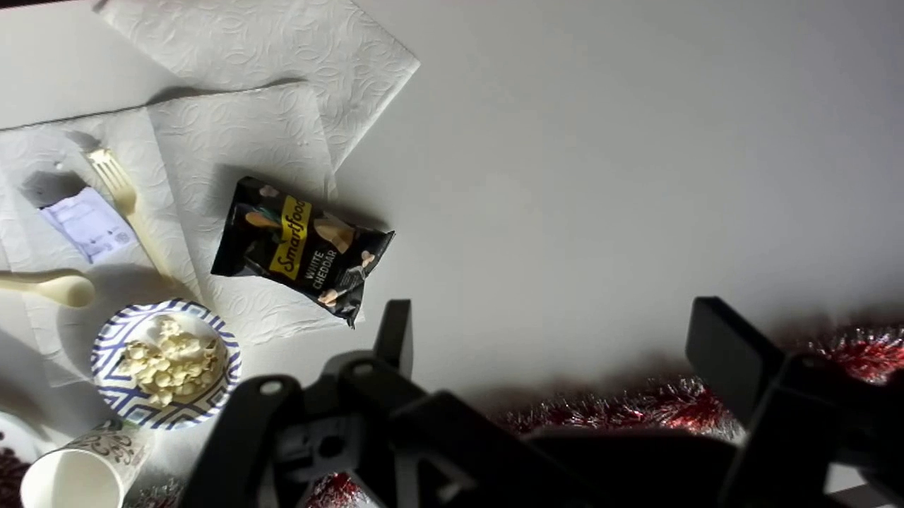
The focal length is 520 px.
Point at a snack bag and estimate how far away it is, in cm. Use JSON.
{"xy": [300, 243], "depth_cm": 54.2}
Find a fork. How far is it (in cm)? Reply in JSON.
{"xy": [126, 199], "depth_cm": 55.8}
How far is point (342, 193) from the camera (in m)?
0.594
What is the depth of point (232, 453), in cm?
9.0
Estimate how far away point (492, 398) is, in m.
0.657
